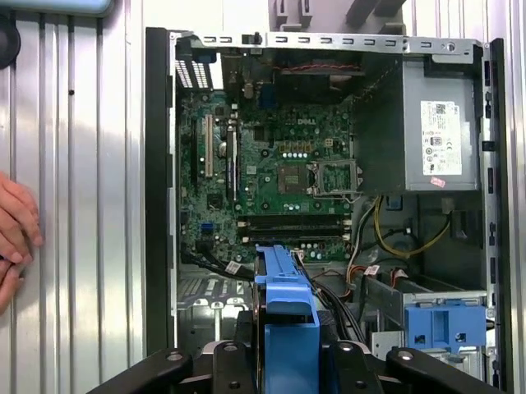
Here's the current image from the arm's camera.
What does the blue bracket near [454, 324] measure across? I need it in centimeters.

approx. 4.4 cm

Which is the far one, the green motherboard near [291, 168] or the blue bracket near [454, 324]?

the green motherboard

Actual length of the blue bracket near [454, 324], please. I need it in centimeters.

approx. 8.3 cm

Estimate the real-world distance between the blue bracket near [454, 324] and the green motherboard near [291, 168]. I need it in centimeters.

approx. 27.0 cm

